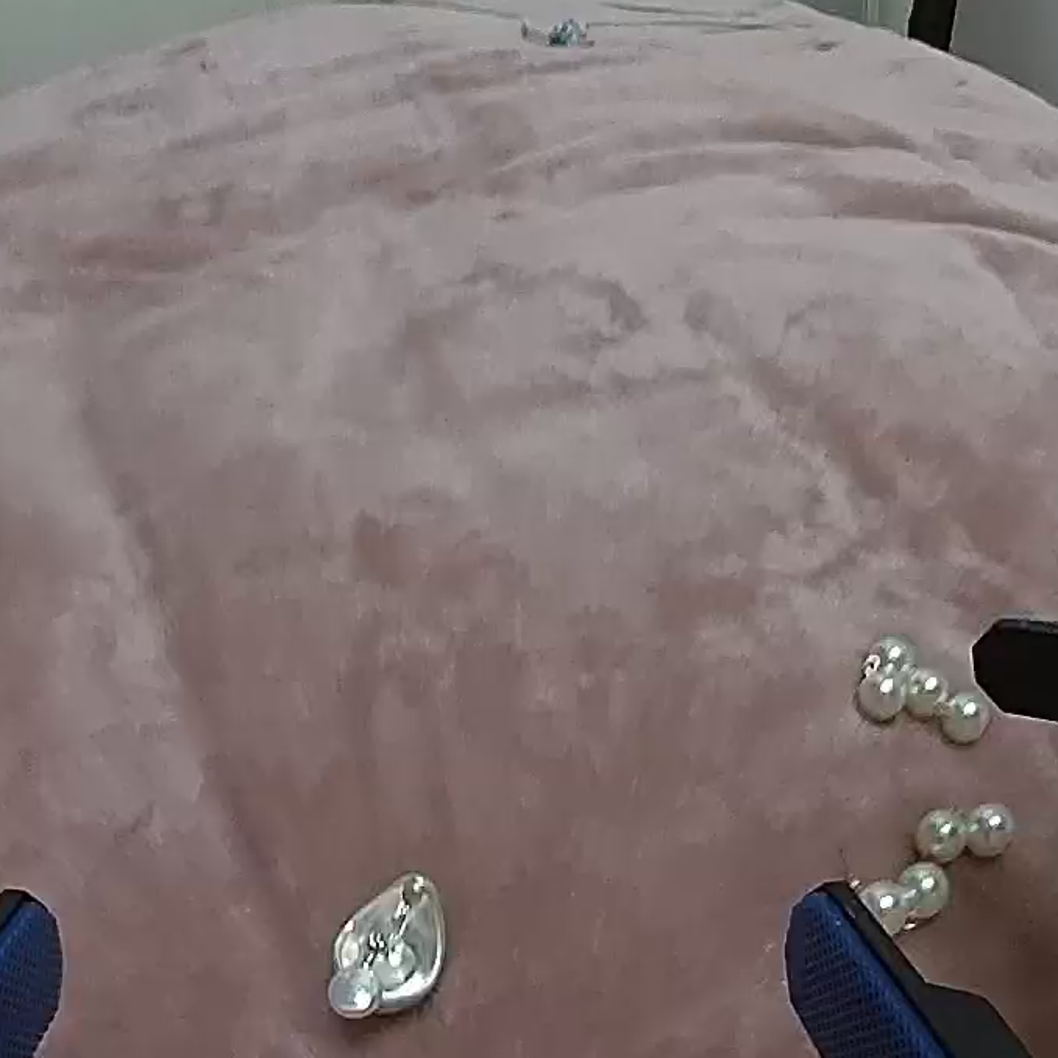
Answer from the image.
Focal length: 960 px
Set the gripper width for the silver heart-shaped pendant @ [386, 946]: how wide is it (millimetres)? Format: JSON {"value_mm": 20}
